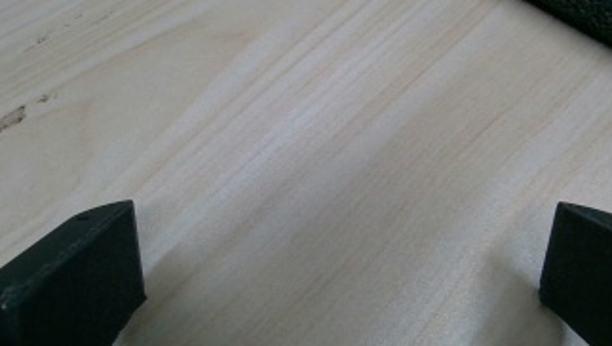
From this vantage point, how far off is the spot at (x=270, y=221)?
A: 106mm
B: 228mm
A: 106mm
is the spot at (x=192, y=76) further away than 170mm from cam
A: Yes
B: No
B: No
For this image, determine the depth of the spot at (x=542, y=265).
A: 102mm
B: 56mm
A: 102mm
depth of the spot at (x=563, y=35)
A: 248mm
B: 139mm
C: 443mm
B: 139mm
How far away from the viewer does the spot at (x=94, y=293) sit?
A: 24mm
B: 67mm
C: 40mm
B: 67mm
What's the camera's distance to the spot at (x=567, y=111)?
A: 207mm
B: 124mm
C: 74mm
B: 124mm
